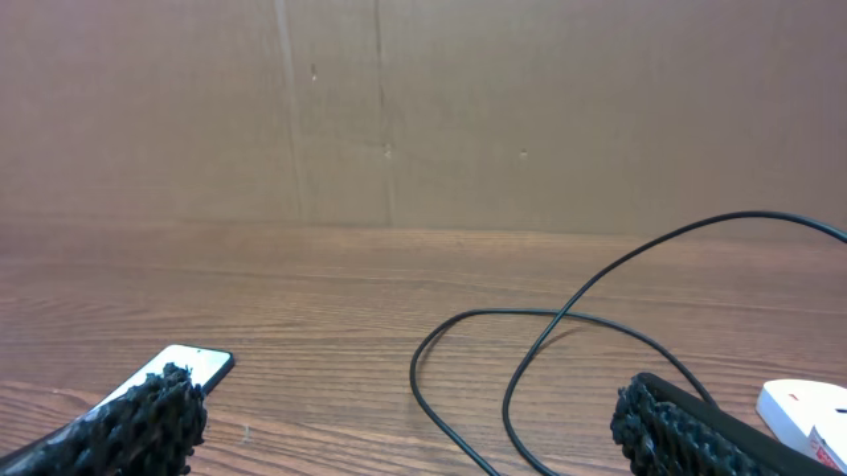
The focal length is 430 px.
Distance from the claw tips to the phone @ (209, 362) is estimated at 34.7 centimeters.
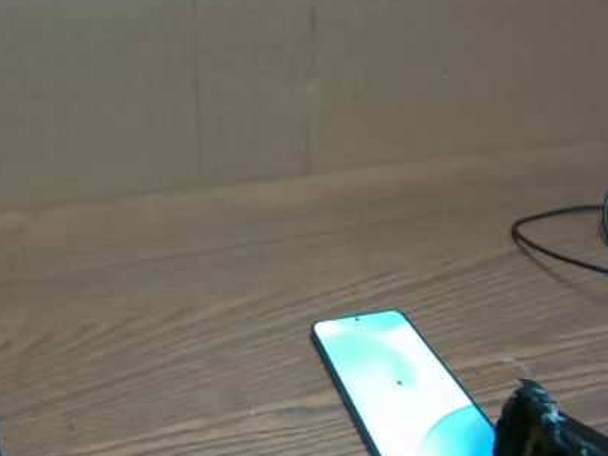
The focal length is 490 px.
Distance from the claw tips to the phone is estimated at 23.5 centimeters.
